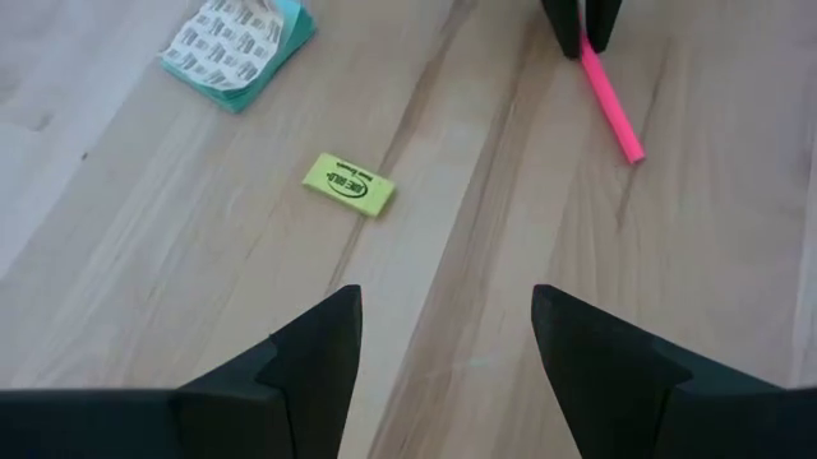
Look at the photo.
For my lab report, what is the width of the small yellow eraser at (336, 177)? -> Approximately 1.9 cm.
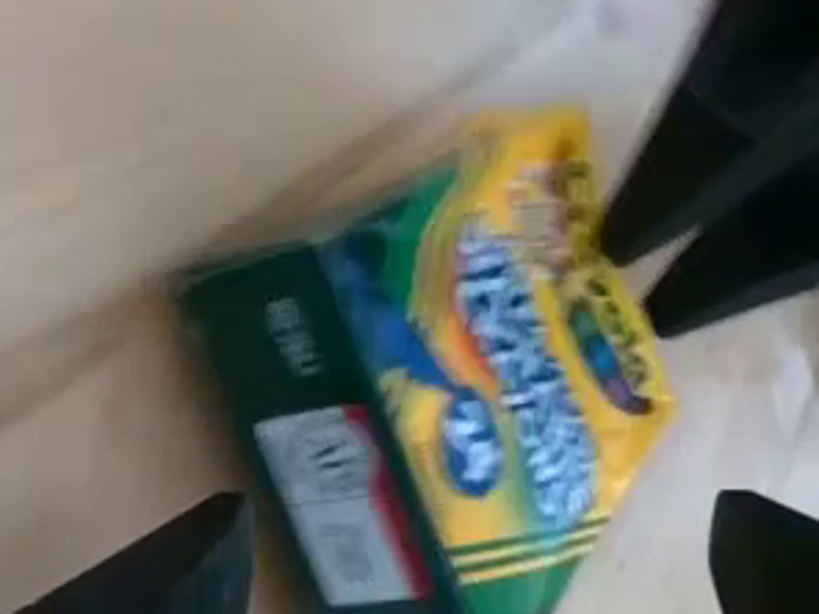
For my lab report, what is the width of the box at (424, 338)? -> Approximately 6.9 cm.
